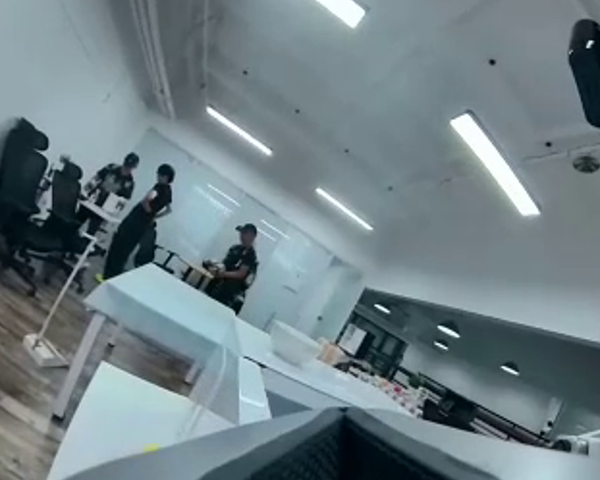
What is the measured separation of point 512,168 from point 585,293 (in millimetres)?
1865

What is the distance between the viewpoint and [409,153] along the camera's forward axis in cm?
411.9

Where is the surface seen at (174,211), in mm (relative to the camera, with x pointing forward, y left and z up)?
(5337, 2330, 557)

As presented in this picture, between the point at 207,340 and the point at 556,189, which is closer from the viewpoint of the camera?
the point at 207,340

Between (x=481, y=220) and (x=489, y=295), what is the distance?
4.304 ft

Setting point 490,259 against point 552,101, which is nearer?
point 552,101

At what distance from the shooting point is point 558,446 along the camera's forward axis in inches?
4.72

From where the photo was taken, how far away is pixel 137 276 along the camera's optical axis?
1.626 metres

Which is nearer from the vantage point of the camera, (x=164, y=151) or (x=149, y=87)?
(x=149, y=87)

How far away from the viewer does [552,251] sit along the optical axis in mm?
2842

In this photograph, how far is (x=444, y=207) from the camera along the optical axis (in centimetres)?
456.1

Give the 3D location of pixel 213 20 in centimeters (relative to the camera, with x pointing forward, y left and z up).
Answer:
(384.7, 135.5, 327.5)

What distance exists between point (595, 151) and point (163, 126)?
20.747 feet

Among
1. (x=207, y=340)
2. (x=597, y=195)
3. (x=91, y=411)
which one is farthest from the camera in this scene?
(x=597, y=195)

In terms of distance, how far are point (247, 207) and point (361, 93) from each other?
119.37 inches

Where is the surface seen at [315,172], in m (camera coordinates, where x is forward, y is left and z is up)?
(6.040, -0.305, 1.411)

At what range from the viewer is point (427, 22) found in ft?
7.301

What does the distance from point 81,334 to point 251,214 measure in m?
3.999

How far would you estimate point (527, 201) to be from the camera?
2105 mm

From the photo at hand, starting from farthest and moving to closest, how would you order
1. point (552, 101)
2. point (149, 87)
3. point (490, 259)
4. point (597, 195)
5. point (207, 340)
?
point (149, 87), point (490, 259), point (597, 195), point (552, 101), point (207, 340)

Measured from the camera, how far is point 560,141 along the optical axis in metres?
2.224

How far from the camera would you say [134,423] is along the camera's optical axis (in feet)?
1.544

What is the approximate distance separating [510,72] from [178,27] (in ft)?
13.736
